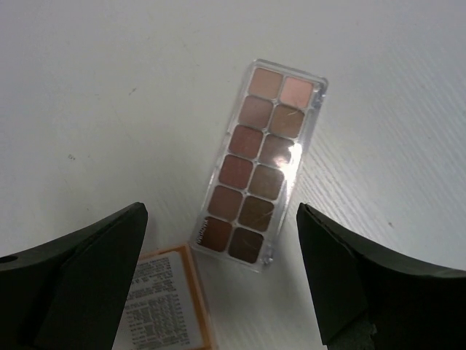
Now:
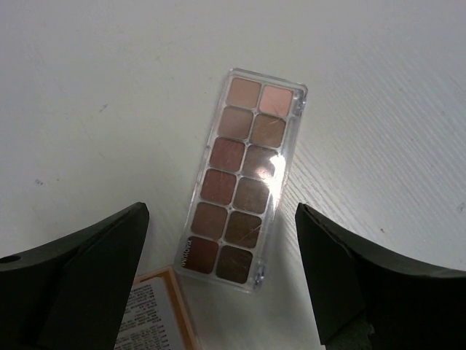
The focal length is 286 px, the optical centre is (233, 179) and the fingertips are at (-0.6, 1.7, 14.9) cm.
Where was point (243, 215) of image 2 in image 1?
[257, 200]
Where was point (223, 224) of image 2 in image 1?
[237, 207]
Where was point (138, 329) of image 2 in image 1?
[155, 296]
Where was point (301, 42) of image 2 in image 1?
[325, 35]
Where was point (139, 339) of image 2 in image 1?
[155, 305]
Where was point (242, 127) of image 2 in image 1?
[262, 117]
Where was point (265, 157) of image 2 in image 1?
[282, 147]
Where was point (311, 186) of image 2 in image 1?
[324, 177]
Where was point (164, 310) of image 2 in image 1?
[179, 282]
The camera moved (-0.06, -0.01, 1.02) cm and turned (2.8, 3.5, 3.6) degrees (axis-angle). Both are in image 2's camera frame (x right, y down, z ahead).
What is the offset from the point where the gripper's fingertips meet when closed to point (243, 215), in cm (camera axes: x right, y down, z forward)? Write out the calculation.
In image 1: (257, 200)
Lens distortion: small
Corrected for the turn = (257, 200) rotated by (-2.8, -3.5, -3.6) degrees = (241, 213)
Disparity in x = 241 - 243 = -2 px, too small to triangulate
Depth by eye ≈ 17.0 cm
Right of the camera = (x - centre x) · depth / focal length = (243 - 233) · 17.0 / 286 = 0.6 cm
Down from the camera = (y - centre y) · depth / focal length = (215 - 179) · 17.0 / 286 = 2.1 cm
From the fingertips = (right, down, depth) - fingertips = (0.6, 2.1, 17.0) - (-0.6, 1.7, 14.9) = (1.2, 0.4, 2.1) cm
Would closing now pinch that exact spot? no
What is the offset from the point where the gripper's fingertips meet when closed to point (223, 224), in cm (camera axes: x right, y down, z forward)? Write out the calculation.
In image 1: (237, 207)
Lens distortion: small
Corrected for the turn = (237, 207) rotated by (-2.8, -3.5, -3.6) degrees = (222, 221)
Disparity in y = 221 - 224 = -3 px, too small to triangulate
Depth by eye ≈ 16.9 cm
Right of the camera = (x - centre x) · depth / focal length = (223 - 233) · 16.9 / 286 = -0.6 cm
Down from the camera = (y - centre y) · depth / focal length = (224 - 179) · 16.9 / 286 = 2.7 cm
From the fingertips = (right, down, depth) - fingertips = (-0.6, 2.7, 16.9) - (-0.6, 1.7, 14.9) = (0.0, 1.0, 2.0) cm
Would closing now pinch that exact spot? no
